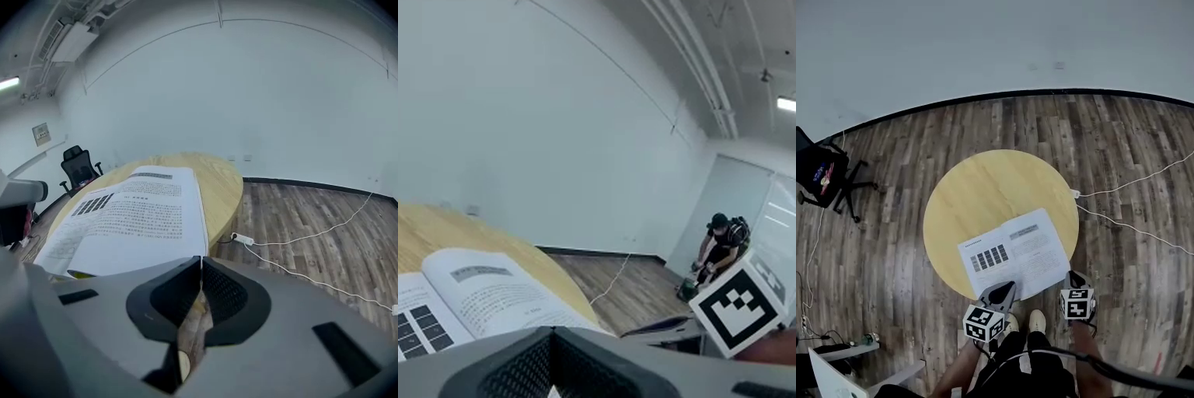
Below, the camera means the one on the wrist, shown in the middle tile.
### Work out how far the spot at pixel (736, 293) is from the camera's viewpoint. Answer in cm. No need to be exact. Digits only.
15

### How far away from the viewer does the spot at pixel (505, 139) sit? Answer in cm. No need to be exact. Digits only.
152

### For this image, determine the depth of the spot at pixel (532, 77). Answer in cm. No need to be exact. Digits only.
152

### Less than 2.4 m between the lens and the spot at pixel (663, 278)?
nope

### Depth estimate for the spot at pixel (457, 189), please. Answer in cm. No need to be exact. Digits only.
135

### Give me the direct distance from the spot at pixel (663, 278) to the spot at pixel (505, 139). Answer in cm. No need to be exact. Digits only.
308

